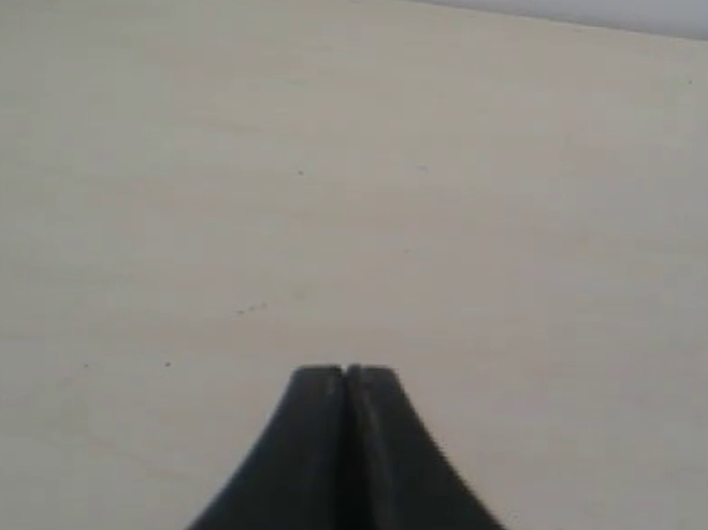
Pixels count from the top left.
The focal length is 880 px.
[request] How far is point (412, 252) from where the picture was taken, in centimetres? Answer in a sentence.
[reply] Point (412, 252) lies at roughly 42.2 cm from the camera.
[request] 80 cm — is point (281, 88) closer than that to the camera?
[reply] Yes
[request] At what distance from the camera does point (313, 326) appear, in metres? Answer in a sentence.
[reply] Seen from the camera, point (313, 326) lies at a depth of 0.375 m.
